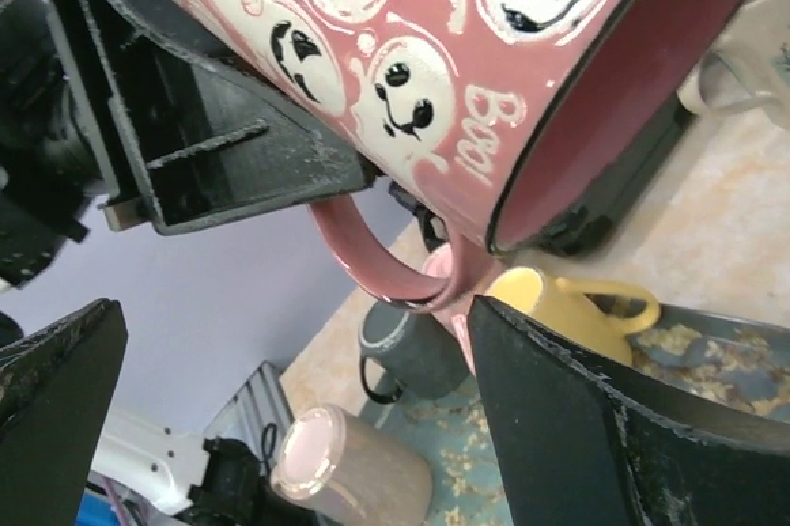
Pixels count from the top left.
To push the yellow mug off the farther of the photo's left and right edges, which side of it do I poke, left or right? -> right
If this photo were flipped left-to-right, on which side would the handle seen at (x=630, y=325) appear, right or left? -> left
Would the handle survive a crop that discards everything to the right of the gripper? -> no
